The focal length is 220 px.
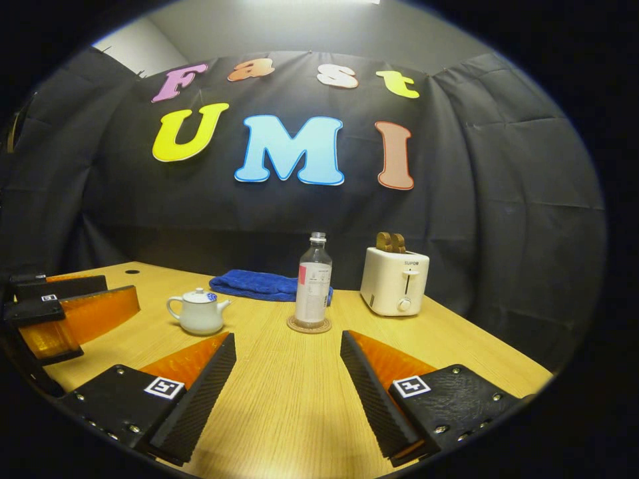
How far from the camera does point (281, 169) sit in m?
0.635

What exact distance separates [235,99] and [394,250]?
85.7cm

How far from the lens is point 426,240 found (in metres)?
0.696

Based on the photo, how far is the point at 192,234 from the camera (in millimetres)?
620

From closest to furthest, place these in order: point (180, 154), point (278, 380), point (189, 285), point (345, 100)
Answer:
point (278, 380)
point (189, 285)
point (180, 154)
point (345, 100)

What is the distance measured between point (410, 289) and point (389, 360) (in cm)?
36.6

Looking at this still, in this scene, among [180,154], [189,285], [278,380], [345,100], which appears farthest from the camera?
[345,100]

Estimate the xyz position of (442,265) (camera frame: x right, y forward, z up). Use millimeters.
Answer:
(473, 694, -106)

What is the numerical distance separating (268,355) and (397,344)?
0.725 feet

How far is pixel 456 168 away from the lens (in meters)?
0.710

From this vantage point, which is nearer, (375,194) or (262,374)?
(262,374)

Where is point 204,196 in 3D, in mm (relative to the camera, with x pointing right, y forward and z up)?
(-380, 614, 168)

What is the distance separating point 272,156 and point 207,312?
0.567m

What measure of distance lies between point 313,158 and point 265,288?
0.481 m

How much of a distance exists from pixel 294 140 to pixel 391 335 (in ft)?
2.273

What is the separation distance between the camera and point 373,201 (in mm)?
677

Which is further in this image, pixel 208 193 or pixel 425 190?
pixel 425 190

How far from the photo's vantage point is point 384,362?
0.315 ft

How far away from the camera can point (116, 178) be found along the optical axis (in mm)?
492

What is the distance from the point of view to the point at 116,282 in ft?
1.215

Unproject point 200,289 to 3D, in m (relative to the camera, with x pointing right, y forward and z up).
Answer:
(-0.192, 0.294, -0.094)

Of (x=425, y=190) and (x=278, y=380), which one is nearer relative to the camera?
(x=278, y=380)

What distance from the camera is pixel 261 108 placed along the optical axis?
2.085 ft
